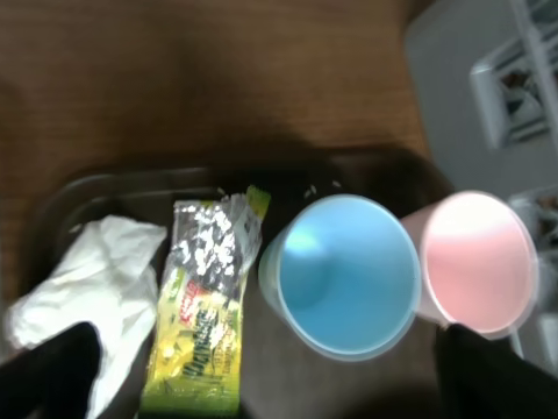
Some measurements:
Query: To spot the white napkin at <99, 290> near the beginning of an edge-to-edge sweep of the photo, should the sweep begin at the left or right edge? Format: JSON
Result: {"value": "left"}
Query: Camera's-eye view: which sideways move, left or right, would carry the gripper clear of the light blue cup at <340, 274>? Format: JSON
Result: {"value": "left"}
